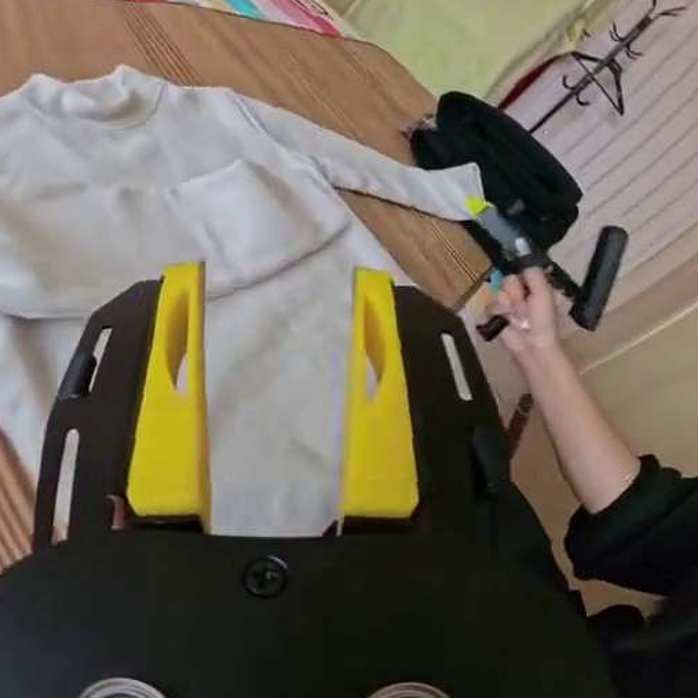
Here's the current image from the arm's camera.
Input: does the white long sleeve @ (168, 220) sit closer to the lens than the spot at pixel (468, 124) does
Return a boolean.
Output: True
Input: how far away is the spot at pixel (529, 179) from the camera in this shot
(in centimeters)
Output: 73.1
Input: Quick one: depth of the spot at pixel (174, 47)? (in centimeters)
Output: 48.7
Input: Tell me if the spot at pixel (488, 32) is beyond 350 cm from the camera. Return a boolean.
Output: False
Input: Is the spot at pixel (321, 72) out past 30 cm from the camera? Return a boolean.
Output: True
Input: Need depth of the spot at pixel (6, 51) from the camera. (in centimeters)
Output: 27.2
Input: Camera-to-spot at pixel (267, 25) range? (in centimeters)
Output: 73.4
